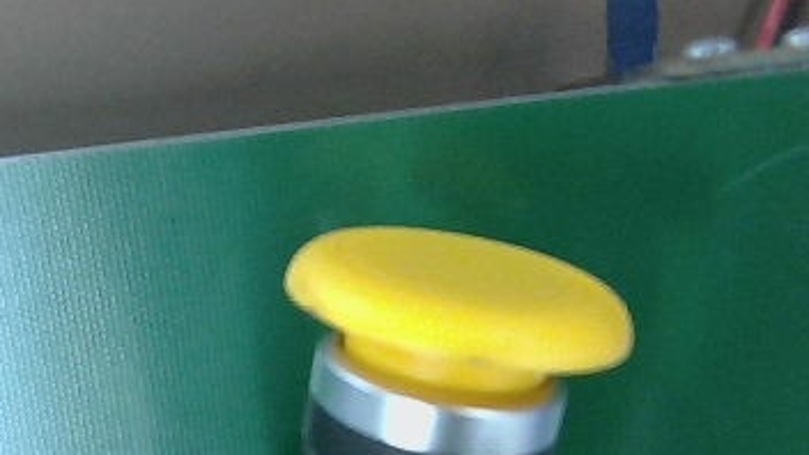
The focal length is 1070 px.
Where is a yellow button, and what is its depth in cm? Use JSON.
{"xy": [456, 318], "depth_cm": 12.9}
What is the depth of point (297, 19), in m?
0.225
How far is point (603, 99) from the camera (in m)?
0.155
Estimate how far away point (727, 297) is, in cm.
16.0
